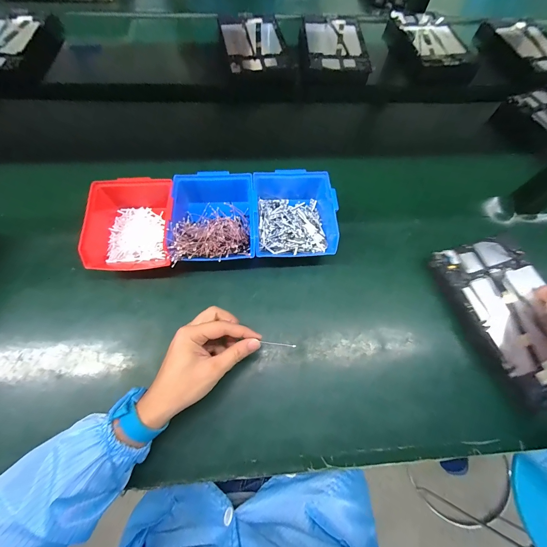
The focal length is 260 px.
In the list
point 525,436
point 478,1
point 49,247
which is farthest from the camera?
point 478,1

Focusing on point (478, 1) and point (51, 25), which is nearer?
point (51, 25)

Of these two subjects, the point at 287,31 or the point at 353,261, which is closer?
the point at 353,261

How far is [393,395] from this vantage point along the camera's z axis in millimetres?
364

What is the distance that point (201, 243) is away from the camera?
15.44 inches

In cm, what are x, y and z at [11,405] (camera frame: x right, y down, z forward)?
(-33.1, 16.7, 33.5)

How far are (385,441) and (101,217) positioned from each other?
1.665ft

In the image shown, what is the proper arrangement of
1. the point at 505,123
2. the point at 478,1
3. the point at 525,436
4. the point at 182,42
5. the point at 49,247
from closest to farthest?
the point at 525,436, the point at 49,247, the point at 505,123, the point at 182,42, the point at 478,1

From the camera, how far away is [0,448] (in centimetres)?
32.2

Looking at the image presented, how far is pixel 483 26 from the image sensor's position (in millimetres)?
734

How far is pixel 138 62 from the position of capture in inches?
34.92

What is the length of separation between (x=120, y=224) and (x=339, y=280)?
36.9cm

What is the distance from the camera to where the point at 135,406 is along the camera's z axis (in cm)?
28.1

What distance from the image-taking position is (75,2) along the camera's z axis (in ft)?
2.307

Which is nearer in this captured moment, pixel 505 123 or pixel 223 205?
pixel 223 205

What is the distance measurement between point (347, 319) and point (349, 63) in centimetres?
61.4

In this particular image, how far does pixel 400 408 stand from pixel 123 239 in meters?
0.479

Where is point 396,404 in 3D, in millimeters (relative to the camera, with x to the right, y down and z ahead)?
(167, 178, 360)

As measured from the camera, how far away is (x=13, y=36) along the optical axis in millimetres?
603

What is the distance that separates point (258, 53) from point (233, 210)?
1.444ft

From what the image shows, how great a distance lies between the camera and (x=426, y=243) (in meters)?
0.440

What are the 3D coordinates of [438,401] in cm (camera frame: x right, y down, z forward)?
(22.3, 17.3, 35.9)

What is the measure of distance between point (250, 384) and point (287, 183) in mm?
327
